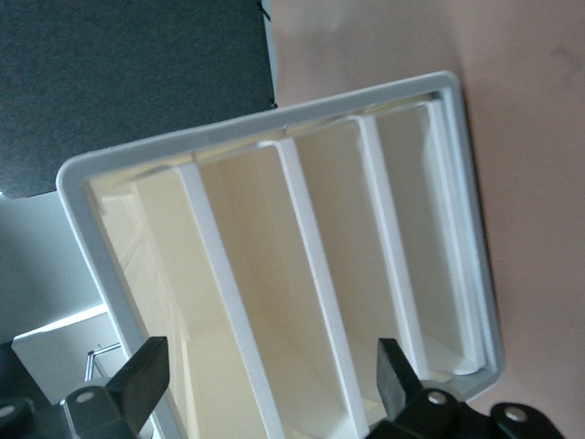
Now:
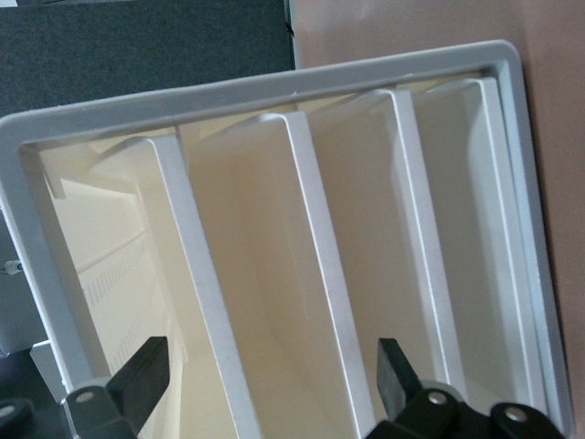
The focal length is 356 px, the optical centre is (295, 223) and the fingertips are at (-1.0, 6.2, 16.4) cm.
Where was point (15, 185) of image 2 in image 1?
[82, 212]
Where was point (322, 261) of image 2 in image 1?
[310, 253]
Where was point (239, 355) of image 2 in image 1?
[251, 327]
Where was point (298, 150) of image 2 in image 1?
[288, 169]
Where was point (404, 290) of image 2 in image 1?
[374, 269]
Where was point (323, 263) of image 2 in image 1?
[310, 255]
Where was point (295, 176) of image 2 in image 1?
[285, 187]
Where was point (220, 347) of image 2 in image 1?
[237, 322]
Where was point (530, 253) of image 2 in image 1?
[470, 236]
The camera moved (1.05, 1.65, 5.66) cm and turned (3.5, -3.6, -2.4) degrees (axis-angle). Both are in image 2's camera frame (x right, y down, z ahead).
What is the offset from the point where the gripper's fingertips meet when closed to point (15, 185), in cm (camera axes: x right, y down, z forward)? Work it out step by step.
Match in image 1: (82, 212)
Lens distortion: small
Without the rotation = (82, 212) rotated by (-3.5, 3.6, 2.4) degrees = (112, 226)
Parallax in x = 112 - 15 = 97 px
Pixels from centre = 112 - 295 = -183 px
Depth = (focal length * move right - pixels from centre * move ahead) / parallax = (356 * 1.05 - (-183) * 5.66) / 97 = (373.8 - (-1035.78)) / 97 = 1409.58 / 97 = 14.5 cm
Right of the camera ≈ -11.6 cm
Down from the camera ≈ -1.6 cm
From the fingertips = (right, down, depth) - fingertips = (-11.6, -1.6, 14.5) - (-1.0, 6.2, 16.4) = (-10.6, -7.8, -1.9) cm
Between the fingers? no
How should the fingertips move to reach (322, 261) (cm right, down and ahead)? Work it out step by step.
Match in image 1: (310, 253)
Lens distortion: small
Without the rotation = (310, 253) rotated by (-3.5, 3.6, 2.4) degrees = (331, 276)
Parallax in y = 276 - 261 = 15 px
Pixels from centre = 276 - 223 = 53 px
Depth = (focal length * move down - pixels from centre * move ahead) / parallax = (356 * 1.65 - 53 * 5.66) / 15 = (587.4 - 299.98) / 15 = 287.42 / 15 = 19.2 cm
Right of the camera = (x - centre x) * depth / focal length = (322 - 295) * 19.2 / 356 = 1.5 cm
Down from the camera = (y - centre y) * depth / focal length = (261 - 223) * 19.2 / 356 = 2.0 cm
From the fingertips = (right, down, depth) - fingertips = (1.5, 2.0, 19.2) - (-1.0, 6.2, 16.4) = (2.5, -4.2, 2.8) cm
Between the fingers? no
